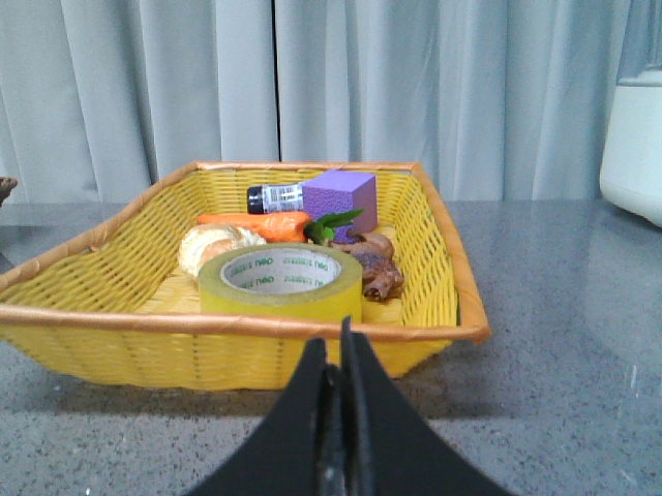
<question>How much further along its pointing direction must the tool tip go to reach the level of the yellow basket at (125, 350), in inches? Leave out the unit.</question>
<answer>6</answer>
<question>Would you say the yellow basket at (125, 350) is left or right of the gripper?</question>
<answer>left</answer>
